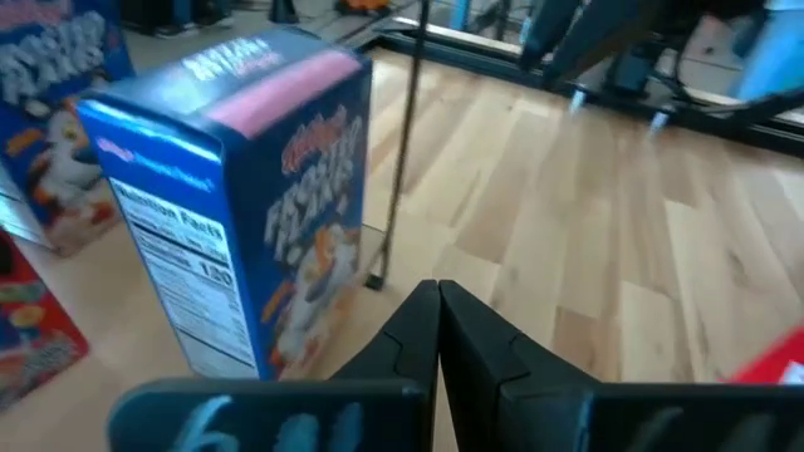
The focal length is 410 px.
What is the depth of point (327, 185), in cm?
13.1
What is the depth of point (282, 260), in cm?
12.0
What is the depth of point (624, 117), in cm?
54.1
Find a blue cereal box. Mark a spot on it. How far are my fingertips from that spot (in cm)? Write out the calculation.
Where the fingertips would meet: at (442, 301), depth ≈ 11.0 cm
Blue cereal box: at (228, 136), depth ≈ 8.6 cm
Ahead = object depth - fingertip depth = 8.6 - 11.0 = -2.4 cm
Right of the fingertips ≈ -4.8 cm
Down from the fingertips ≈ -3.9 cm
Distance = √(ahead² + right² + down²) = √((-2.4)² + (-4.8)² + (-3.9)²) = 6.6 cm
